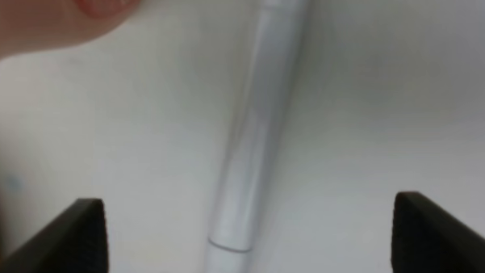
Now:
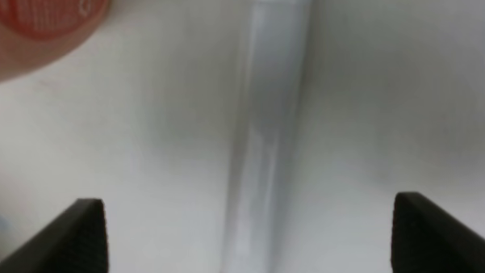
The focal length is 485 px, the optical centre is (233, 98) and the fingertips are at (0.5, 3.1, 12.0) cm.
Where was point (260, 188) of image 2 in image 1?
[249, 165]
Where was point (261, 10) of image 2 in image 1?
[266, 14]
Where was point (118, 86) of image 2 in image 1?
[137, 68]
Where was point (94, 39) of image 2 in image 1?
[124, 26]
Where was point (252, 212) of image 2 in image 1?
[241, 186]
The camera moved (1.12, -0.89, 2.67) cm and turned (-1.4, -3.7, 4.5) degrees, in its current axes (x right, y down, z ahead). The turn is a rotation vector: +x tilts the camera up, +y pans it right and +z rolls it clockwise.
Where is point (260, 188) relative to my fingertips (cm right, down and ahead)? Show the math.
Match in image 1: (249, 165)
Lens distortion: small
Without the rotation = (249, 165) rotated by (1.4, 3.7, -4.5) degrees = (285, 151)
Disparity in y = 151 - 188 = -37 px
Pixels from centre = 151 - 98 = 53 px
Depth = (focal length · move down - pixels from centre · move ahead) / disparity = (485 · (-0.89) - 53 · 2.67) / (-37) = (-431.65 - 141.51) / (-37) = -573.16 / (-37) = 15.5 cm
Right of the camera = (x - centre x) · depth / focal length = (260 - 233) · 15.5 / 485 = 0.9 cm
Down from the camera = (y - centre y) · depth / focal length = (188 - 98) · 15.5 / 485 = 2.9 cm
Offset = (right, down, depth) - fingertips = (0.9, 2.9, 15.5) - (0.5, 3.1, 12.0) = (0.4, -0.2, 3.5) cm
Between the fingers? no
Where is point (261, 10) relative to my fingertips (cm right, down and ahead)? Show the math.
Match in image 1: (266, 14)
Lens distortion: small
Without the rotation = (266, 14) rotated by (1.4, 3.7, -4.5) degrees = (291, -2)
Disparity in x = 291 - 261 = 30 px
Pixels from centre = 291 - 233 = 58 px
Depth = (focal length · move right - pixels from centre · move ahead) / disparity = (485 · 1.12 - 58 · 2.67) / 30 = (543.2 - 154.86) / 30 = 388.34 / 30 = 12.9 cm
Right of the camera = (x - centre x) · depth / focal length = (261 - 233) · 12.9 / 485 = 0.7 cm
Down from the camera = (y - centre y) · depth / focal length = (10 - 98) · 12.9 / 485 = -2.3 cm
Offset = (right, down, depth) - fingertips = (0.7, -2.3, 12.9) - (0.5, 3.1, 12.0) = (0.2, -5.4, 0.9) cm
Between the fingers? no
